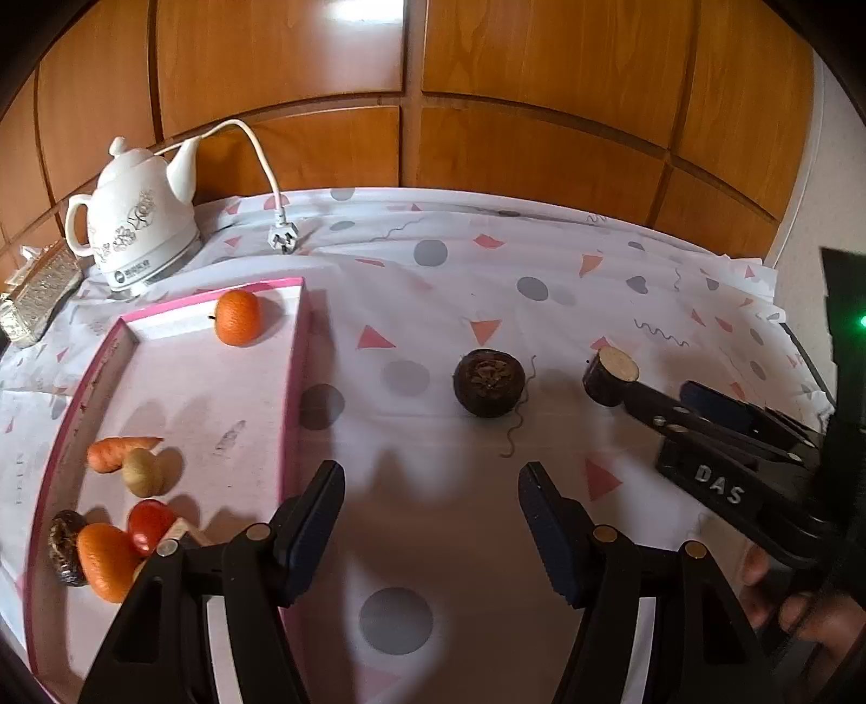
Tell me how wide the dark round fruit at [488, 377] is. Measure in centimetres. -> 3.9
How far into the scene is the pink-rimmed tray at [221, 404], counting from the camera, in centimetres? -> 17.4
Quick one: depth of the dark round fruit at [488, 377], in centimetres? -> 18.3
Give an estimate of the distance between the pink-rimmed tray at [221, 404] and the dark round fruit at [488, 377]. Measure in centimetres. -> 16.1
